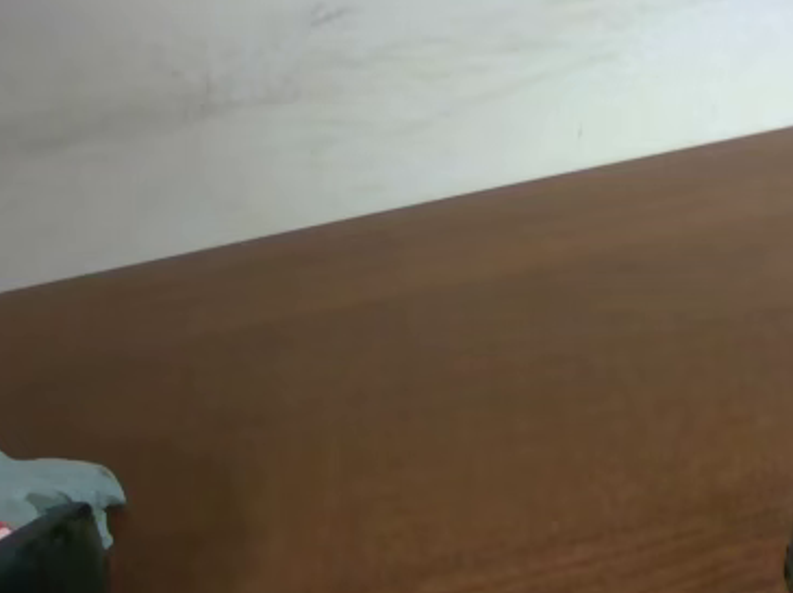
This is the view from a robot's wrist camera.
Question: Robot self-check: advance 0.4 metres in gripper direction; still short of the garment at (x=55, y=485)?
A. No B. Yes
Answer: A. No

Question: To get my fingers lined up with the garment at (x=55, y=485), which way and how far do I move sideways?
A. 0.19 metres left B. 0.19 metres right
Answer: A. 0.19 metres left

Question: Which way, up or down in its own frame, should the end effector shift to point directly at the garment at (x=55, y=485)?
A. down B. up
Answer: A. down

